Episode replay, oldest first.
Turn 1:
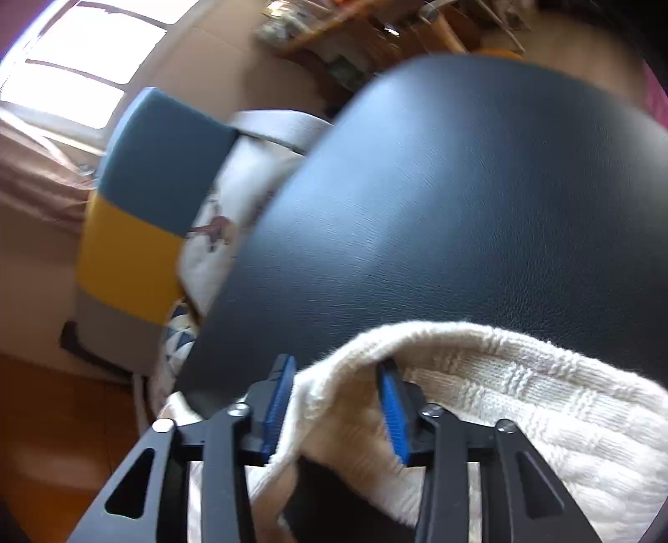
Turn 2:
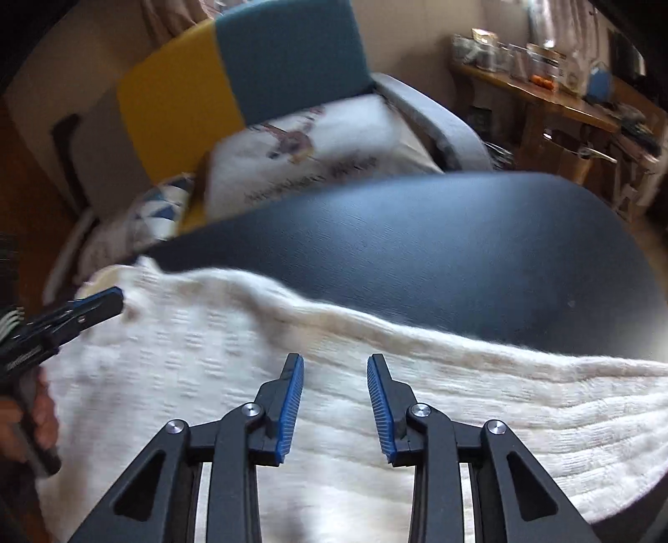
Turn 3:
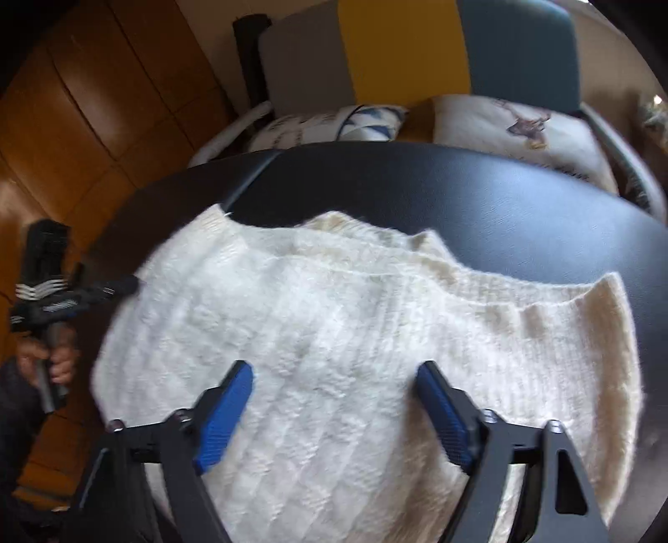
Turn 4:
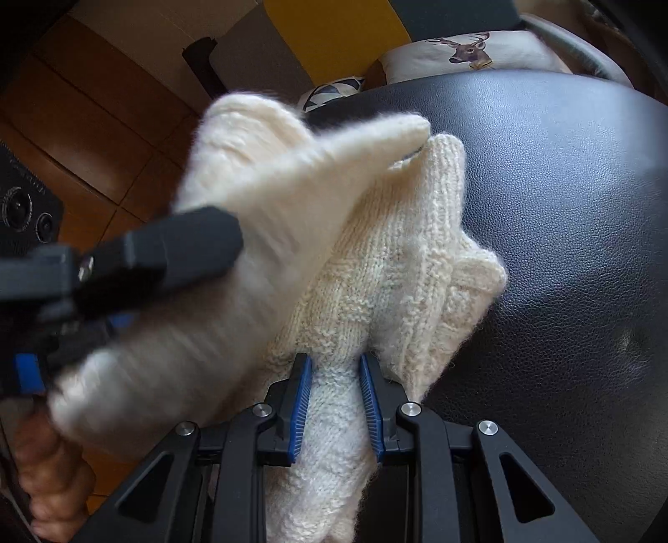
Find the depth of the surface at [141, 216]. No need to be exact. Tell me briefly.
The camera depth at the surface at [141, 216] is 1012 mm.
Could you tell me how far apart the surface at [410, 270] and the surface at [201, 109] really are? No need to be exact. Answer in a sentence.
From the surface at [410, 270] to the surface at [201, 109] it is 1804 mm.
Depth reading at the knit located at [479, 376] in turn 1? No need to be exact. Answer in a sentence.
Along the camera's viewing axis, the knit located at [479, 376] in turn 1 is 96 mm out.
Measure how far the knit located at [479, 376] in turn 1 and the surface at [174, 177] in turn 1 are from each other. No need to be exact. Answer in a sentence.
A string stretched from the knit located at [479, 376] in turn 1 to the surface at [174, 177] in turn 1 would measure 861 mm.
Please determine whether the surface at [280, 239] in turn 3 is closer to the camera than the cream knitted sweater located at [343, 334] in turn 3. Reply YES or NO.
NO
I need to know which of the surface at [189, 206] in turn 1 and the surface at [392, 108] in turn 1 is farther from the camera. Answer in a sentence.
As for the surface at [189, 206] in turn 1 and the surface at [392, 108] in turn 1, the farther away is the surface at [189, 206] in turn 1.
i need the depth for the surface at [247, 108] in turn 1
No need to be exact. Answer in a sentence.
Measured from the camera, the surface at [247, 108] in turn 1 is 793 mm away.
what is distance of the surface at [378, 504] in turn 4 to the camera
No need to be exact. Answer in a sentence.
Relative to the camera, the surface at [378, 504] in turn 4 sits at a depth of 108 mm.
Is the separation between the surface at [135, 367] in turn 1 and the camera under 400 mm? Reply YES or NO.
NO
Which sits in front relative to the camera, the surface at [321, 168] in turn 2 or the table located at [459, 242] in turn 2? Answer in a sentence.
Of the surface at [321, 168] in turn 2 and the table located at [459, 242] in turn 2, the one in front from the camera's view is the table located at [459, 242] in turn 2.
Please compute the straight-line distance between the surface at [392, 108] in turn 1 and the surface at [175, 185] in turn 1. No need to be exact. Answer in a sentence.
As the crow flies, the surface at [392, 108] in turn 1 to the surface at [175, 185] in turn 1 is 710 mm.
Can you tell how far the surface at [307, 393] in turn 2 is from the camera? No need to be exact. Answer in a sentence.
The camera depth at the surface at [307, 393] in turn 2 is 146 mm.
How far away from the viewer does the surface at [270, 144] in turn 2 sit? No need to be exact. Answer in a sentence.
The surface at [270, 144] in turn 2 appears at a camera distance of 490 mm.
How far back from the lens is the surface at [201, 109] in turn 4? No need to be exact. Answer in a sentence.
From the look of it, the surface at [201, 109] in turn 4 is 1166 mm from the camera.
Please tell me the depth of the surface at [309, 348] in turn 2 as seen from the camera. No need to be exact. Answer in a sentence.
Seen from the camera, the surface at [309, 348] in turn 2 lies at a depth of 158 mm.
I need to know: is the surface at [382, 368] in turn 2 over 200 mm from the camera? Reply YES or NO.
NO
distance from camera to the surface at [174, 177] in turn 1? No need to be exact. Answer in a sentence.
The surface at [174, 177] in turn 1 appears at a camera distance of 622 mm.
